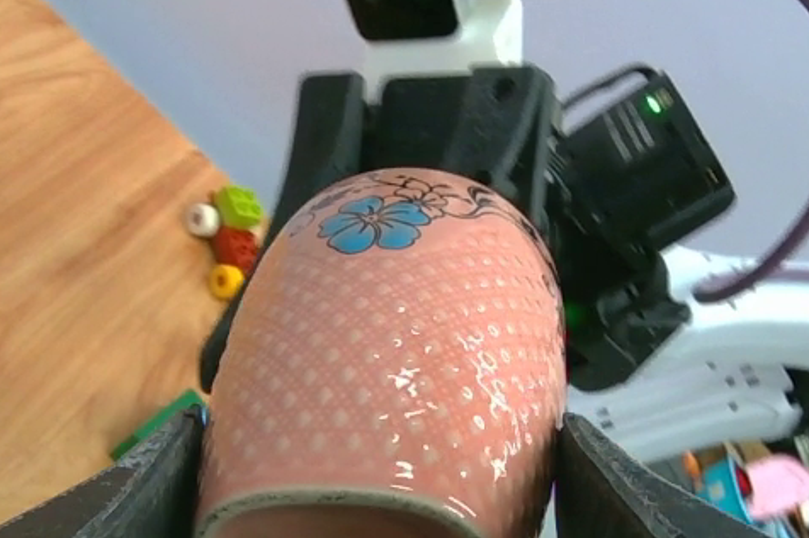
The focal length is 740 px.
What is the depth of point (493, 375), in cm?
12.7
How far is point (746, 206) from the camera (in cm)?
72.8
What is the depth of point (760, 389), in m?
0.492
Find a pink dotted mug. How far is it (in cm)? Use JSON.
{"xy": [386, 401], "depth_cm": 11.6}
